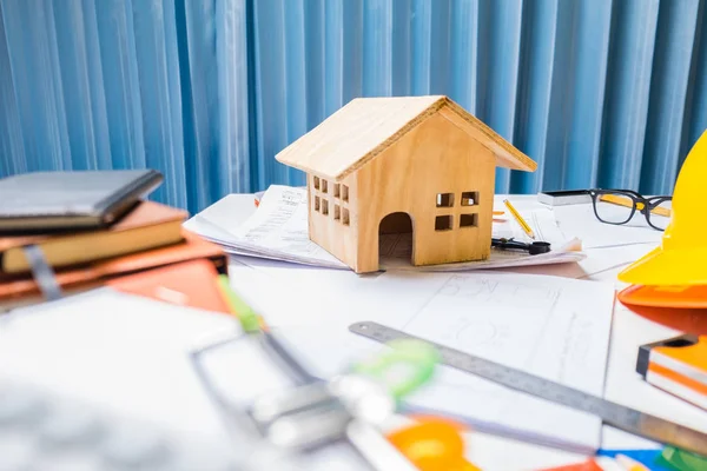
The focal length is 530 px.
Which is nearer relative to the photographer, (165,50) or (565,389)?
(565,389)

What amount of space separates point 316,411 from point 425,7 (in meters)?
1.33

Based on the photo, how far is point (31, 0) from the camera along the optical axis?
4.13 ft

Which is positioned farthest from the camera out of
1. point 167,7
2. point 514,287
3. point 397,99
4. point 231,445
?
point 167,7

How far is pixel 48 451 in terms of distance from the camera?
21cm

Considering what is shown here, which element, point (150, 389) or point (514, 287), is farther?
point (514, 287)

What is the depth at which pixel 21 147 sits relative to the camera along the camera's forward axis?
1.34 metres

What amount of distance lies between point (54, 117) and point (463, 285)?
3.89ft

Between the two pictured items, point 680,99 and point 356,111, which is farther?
point 680,99

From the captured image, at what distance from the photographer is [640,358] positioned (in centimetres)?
40

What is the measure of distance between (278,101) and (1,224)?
109 cm

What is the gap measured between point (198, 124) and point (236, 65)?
18cm

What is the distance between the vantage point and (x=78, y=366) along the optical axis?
0.27 meters

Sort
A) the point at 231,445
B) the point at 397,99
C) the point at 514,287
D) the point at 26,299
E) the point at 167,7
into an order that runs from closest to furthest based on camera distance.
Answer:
the point at 231,445, the point at 26,299, the point at 514,287, the point at 397,99, the point at 167,7

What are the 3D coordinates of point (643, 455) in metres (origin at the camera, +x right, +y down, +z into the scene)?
(0.17, 0.12, 0.30)

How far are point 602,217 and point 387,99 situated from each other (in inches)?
18.1

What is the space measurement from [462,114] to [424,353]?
308 millimetres

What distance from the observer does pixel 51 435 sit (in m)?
0.22

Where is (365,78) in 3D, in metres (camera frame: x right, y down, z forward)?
(0.03, -0.42, 1.41)

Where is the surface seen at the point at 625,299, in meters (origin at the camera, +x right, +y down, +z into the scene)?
(0.28, 0.07, 0.54)

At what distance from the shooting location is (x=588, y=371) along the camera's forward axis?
1.32ft

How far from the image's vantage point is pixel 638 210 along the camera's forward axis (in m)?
0.92

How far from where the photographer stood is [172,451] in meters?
0.22
